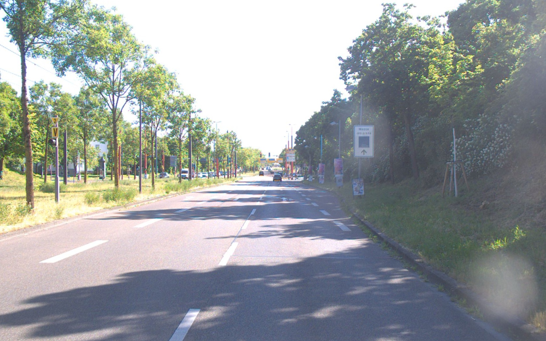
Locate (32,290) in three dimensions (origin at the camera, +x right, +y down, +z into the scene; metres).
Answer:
(-3.09, 1.47, 6.83)

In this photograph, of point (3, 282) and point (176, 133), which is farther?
point (176, 133)

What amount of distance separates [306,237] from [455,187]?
8.25m

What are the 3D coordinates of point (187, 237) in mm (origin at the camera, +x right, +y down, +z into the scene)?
(-2021, 1516, 12559)

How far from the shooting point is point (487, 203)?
1480cm

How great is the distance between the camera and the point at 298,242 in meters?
11.9

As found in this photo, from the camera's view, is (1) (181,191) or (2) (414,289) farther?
(1) (181,191)

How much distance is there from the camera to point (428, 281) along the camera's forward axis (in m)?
7.86

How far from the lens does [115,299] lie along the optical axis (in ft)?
21.0

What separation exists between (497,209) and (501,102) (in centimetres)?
486

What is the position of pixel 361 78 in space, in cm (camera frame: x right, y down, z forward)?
(465, -460, 2794)

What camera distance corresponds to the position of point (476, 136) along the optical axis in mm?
19563

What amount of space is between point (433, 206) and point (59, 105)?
3801cm

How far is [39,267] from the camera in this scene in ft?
27.6

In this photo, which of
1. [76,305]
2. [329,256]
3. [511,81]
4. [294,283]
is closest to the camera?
[76,305]

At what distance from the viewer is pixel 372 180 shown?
47.7 metres

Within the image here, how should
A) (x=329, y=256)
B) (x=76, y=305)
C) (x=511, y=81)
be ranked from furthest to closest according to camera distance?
1. (x=511, y=81)
2. (x=329, y=256)
3. (x=76, y=305)

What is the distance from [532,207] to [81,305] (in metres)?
10.5

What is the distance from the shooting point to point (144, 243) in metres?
11.5

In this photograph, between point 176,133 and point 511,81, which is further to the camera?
point 176,133

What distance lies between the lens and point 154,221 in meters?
16.6

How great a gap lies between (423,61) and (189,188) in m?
22.8

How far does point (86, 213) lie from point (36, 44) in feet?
18.0
